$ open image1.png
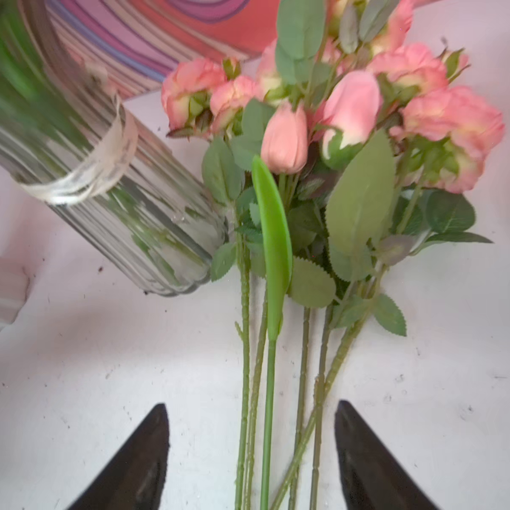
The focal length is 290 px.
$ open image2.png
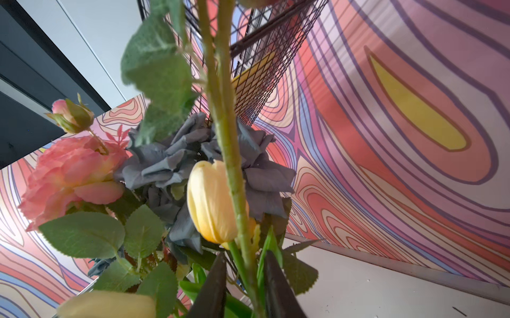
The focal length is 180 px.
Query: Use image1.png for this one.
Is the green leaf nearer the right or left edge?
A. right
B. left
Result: A
